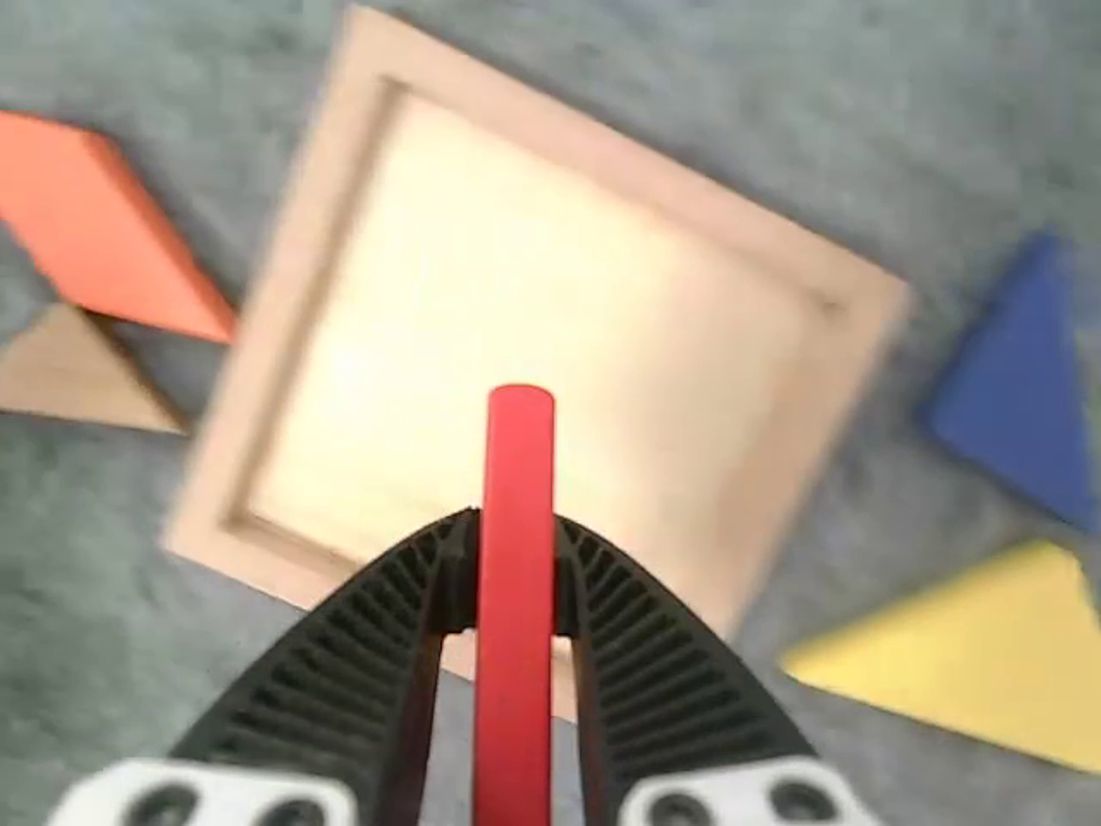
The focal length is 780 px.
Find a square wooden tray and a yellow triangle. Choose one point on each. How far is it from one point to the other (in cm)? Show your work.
Square wooden tray: at (551, 293), depth: about 17.9 cm
Yellow triangle: at (972, 661), depth: about 18.7 cm
Gap across the image: about 13.3 cm
Depth gap = 18.7 - 17.9 = 0.8 cm
Straight-line distance = sqrt(gap across the image^2 + depth gap^2) = sqrt(13.3^2 + 0.8^2) = 13.3 cm
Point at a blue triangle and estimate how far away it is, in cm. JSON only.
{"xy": [1024, 388], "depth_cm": 17.2}
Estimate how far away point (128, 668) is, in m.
0.202
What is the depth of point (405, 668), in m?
0.093
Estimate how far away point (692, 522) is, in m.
0.187
